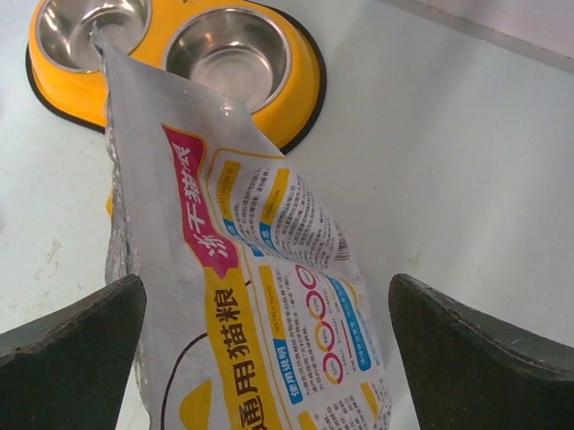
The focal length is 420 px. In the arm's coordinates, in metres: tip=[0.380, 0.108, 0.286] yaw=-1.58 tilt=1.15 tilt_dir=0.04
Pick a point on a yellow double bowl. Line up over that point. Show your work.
Yellow double bowl: pixel (229, 43)
Going straight down, the gripper lands at: (281, 304)
Error right in the picture ≈ -0.068 m
Error up in the picture ≈ 0.316 m
Picture right, in the arm's axes = (cos(yaw), sin(yaw)) = (cos(-1.58), sin(-1.58)) = (-0.009, -1.000)
Picture up, in the arm's axes = (-sin(yaw), cos(yaw)) = (1.000, -0.009)
Move = error right · picture right + error up · picture up = -0.068 · (-0.009, -1.000) + 0.316 · (1.000, -0.009) = (0.317, 0.065) m
New position = tip + move = (0.380, 0.108) + (0.317, 0.065) = (0.697, 0.173) m
Distance to move = √(0.317² + 0.065²) = 0.324 m
Lined up before the move (within 0.02 m)? 0.324 ≥ 0.02, so no
